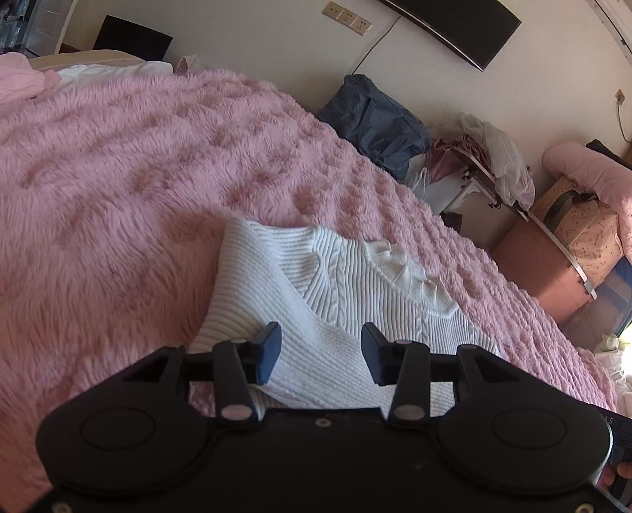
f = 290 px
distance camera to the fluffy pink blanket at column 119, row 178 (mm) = 190
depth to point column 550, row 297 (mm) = 1127
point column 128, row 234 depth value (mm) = 166
